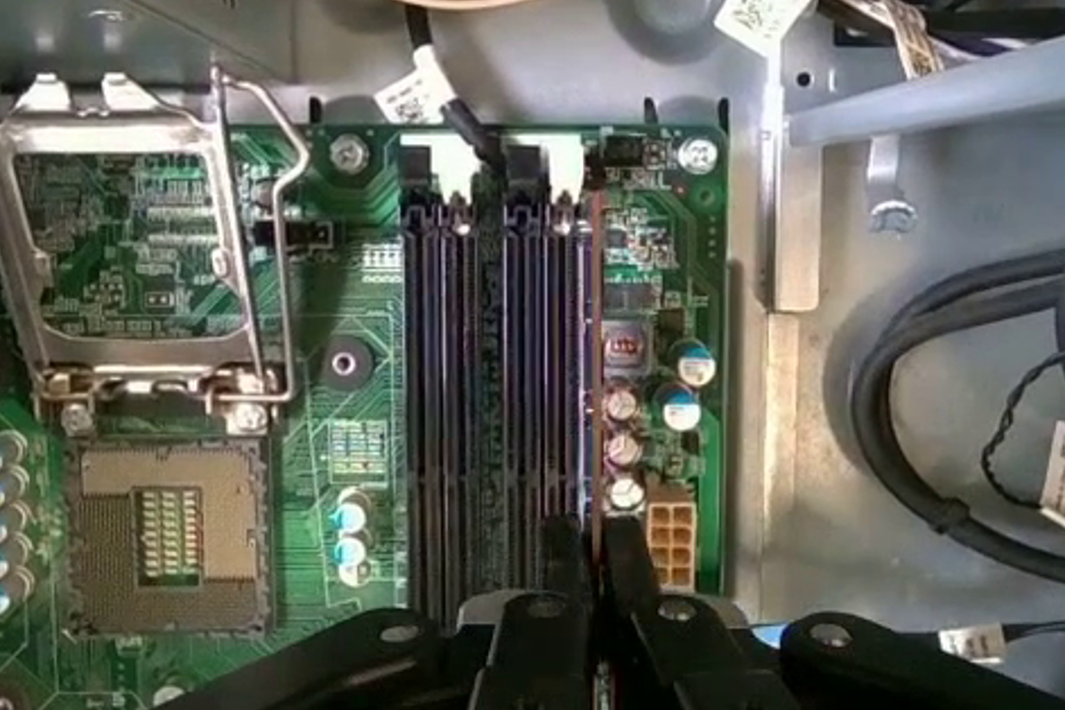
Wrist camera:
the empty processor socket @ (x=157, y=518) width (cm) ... 4.1
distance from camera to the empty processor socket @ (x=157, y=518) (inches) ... 7.4
